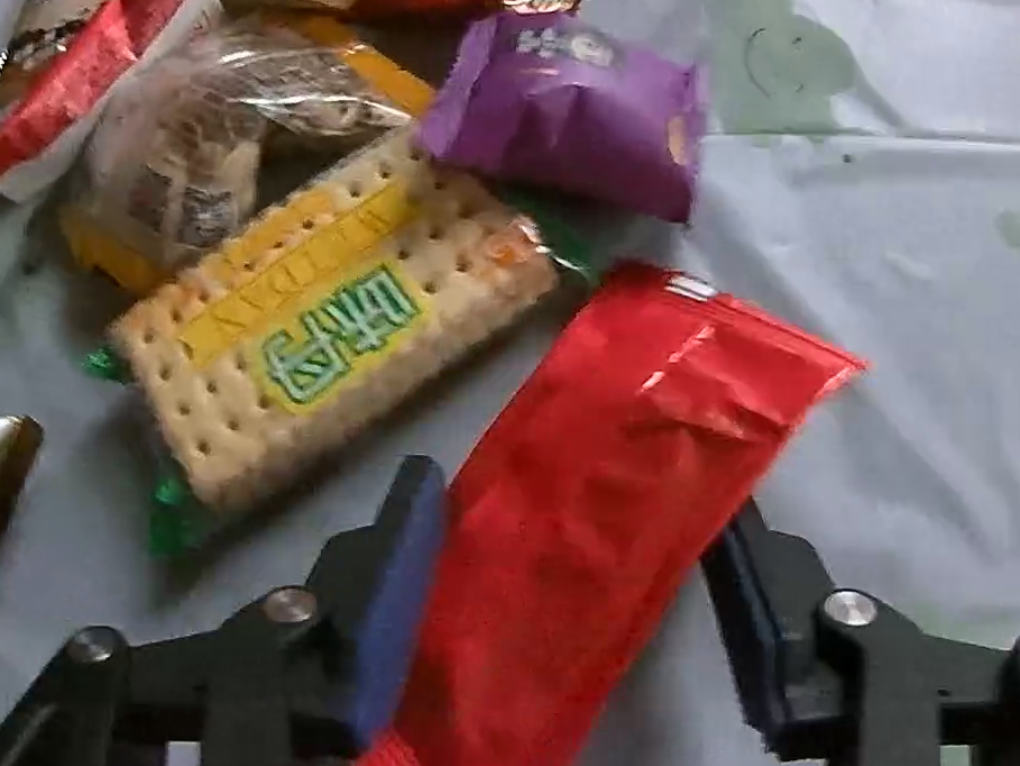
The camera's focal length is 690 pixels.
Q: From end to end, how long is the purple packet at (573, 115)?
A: around 5.7 centimeters
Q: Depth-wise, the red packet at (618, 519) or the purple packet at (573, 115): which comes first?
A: It's the red packet.
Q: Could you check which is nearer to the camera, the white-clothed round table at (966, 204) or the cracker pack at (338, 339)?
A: I'd say the cracker pack.
